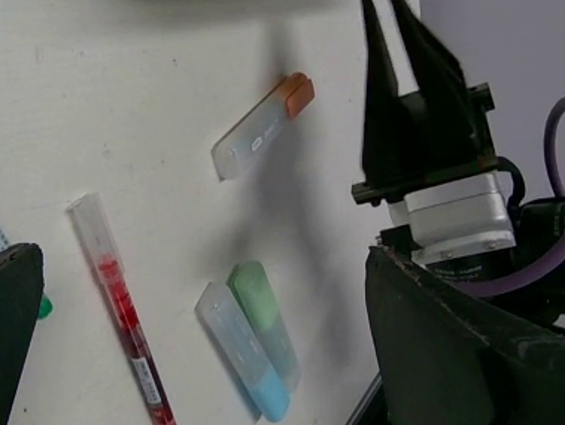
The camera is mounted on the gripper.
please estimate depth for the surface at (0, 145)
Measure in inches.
approx. 8.2 in

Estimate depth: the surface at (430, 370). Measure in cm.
approx. 10.7 cm

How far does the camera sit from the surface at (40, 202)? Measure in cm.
approx. 22.6 cm

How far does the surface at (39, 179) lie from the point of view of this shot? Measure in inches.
approx. 8.8 in

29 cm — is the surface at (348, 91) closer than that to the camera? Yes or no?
no

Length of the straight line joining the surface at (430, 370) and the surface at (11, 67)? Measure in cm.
approx. 18.4 cm

